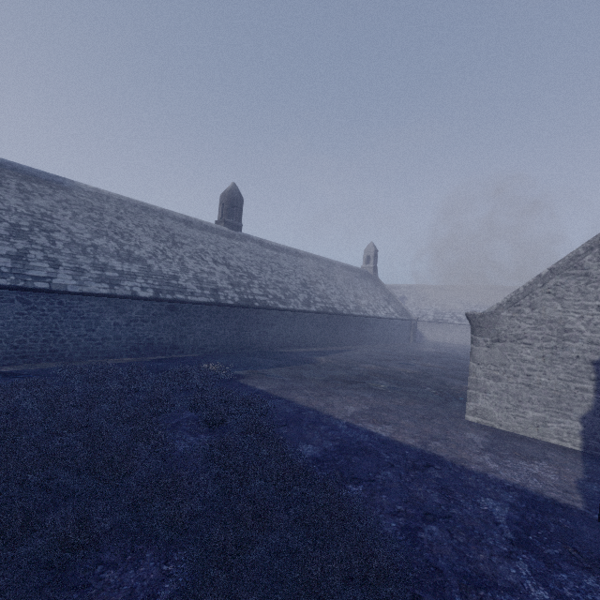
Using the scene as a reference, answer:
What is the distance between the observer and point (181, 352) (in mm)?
15688

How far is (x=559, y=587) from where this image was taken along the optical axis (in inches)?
137

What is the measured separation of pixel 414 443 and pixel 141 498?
586cm

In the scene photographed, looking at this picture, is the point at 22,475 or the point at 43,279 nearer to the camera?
the point at 22,475

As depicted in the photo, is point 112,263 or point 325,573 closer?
point 325,573

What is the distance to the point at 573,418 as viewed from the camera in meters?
7.72

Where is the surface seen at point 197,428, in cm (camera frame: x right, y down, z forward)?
(-236, 296, 689)

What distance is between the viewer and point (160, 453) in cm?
538

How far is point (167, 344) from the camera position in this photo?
49.6 feet

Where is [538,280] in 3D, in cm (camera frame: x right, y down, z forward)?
(668, -54, 840)

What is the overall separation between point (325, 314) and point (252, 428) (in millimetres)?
18654

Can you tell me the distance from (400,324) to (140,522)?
1357 inches

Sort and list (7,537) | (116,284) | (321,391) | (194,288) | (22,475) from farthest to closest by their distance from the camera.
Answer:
(194,288) → (116,284) → (321,391) → (22,475) → (7,537)

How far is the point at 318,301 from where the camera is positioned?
24.9 m

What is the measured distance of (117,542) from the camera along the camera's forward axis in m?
3.37

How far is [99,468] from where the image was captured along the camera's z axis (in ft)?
14.3

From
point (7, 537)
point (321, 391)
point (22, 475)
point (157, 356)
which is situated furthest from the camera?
point (157, 356)

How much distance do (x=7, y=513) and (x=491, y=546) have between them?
594 centimetres

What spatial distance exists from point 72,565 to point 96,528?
332mm

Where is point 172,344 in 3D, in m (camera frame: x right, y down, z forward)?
(-6.53, 2.27, 15.30)

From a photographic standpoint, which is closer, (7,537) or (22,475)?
(7,537)

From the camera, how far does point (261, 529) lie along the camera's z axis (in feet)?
11.3

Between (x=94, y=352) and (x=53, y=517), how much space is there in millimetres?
11207
